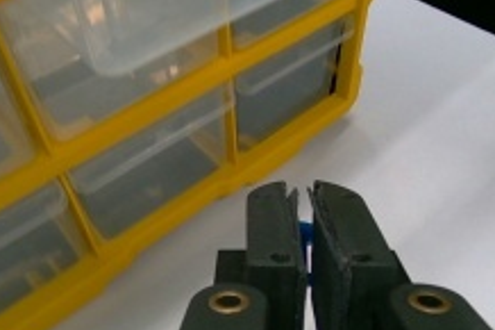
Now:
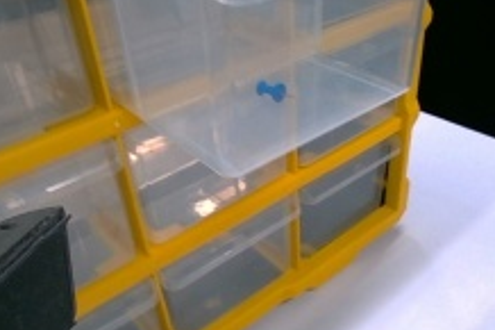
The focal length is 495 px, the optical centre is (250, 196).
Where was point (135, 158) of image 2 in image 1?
[21, 38]
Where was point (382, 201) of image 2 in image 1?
[332, 88]
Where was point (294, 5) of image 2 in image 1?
out of view
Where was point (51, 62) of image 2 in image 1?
out of view
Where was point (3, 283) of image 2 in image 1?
on the gripper
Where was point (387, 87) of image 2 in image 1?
out of view
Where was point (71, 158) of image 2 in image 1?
out of view
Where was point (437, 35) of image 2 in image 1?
out of view
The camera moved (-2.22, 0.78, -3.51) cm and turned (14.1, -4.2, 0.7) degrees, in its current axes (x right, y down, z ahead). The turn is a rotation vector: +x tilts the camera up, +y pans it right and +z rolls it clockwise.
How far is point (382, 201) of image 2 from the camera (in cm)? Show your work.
In image 1: (332, 88)
Lens distortion: small
With the camera's turn undone = (332, 88) rotated by (-14.1, 4.2, -0.7) degrees = (367, 210)
Disparity in x = 367 − 382 = -15 px
Pixels from centre = 367 − 250 = 117 px
Depth = (focal length × move right − pixels from centre × move ahead) ÷ disparity = (495 × (-2.22) − 117 × (-3.51)) ÷ (-15) = (-1098.9 − (-410.67)) ÷ (-15) = -688.23 ÷ (-15) = 45.9 cm
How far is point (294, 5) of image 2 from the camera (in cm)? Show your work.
In image 1: out of view, so can't triangulate
Depth ≈ 16.8 cm
